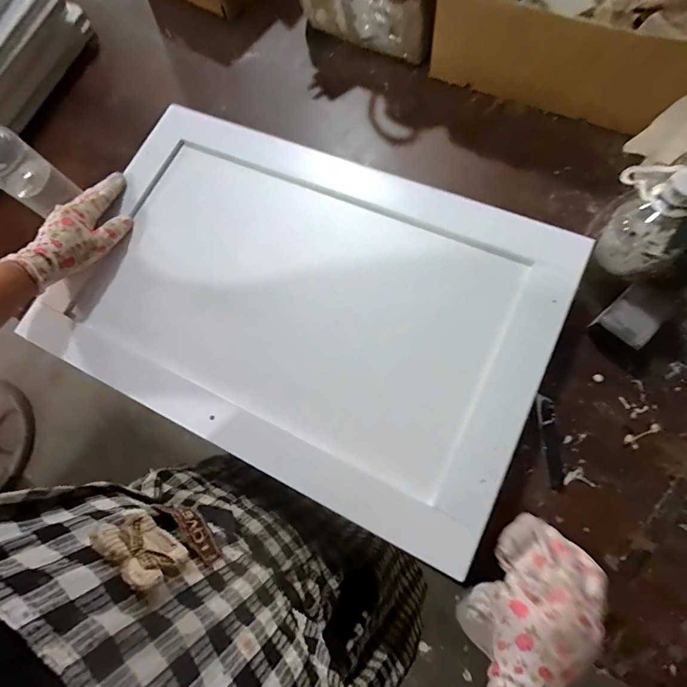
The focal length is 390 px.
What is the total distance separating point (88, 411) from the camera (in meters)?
1.357

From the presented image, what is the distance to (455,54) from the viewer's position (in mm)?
500

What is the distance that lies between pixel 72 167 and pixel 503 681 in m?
0.795

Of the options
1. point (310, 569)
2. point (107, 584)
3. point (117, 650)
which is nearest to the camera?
point (117, 650)

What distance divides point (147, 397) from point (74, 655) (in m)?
0.281

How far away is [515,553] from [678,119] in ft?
1.525

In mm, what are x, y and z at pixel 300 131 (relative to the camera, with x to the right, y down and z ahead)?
(-63, -309, 575)

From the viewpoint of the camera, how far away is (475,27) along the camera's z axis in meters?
0.460

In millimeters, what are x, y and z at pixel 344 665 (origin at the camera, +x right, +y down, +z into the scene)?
(1, 290, 354)

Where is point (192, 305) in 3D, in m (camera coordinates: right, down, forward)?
(-0.173, -0.043, 0.450)

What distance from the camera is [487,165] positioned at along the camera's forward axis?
50.8 centimetres

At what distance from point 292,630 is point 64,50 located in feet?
2.802

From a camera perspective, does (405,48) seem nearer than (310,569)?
No

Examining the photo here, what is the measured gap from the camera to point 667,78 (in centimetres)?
45.7

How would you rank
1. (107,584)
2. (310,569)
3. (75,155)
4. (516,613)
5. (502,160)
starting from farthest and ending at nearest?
(75,155), (502,160), (310,569), (516,613), (107,584)

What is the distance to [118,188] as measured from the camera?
49.2 centimetres

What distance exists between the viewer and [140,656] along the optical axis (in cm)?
17.1

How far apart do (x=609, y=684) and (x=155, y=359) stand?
4.490 ft

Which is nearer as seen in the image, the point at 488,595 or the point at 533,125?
the point at 488,595

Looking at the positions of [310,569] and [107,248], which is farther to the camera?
[107,248]

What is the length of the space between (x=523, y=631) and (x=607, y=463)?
0.616ft

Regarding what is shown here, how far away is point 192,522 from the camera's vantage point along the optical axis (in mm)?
248

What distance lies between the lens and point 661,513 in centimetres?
38.0
